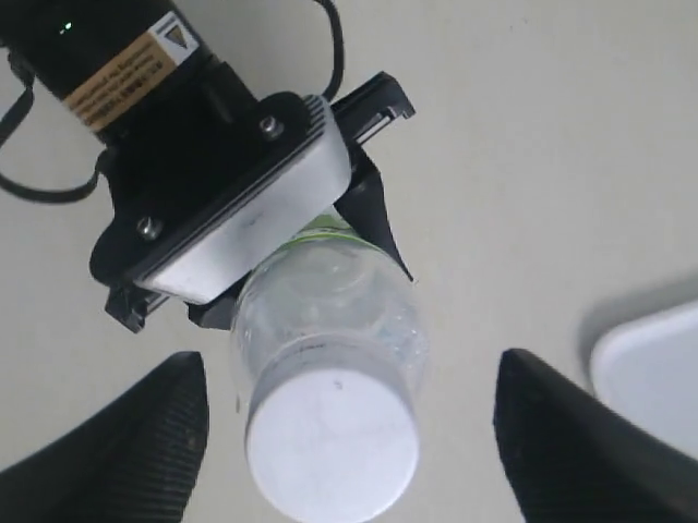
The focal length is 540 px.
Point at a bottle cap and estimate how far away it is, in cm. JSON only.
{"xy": [333, 441], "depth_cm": 11.6}
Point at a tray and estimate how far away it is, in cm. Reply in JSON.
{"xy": [654, 361], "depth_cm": 36.7}
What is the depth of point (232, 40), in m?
0.352
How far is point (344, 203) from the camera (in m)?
0.228
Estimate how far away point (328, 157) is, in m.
0.153
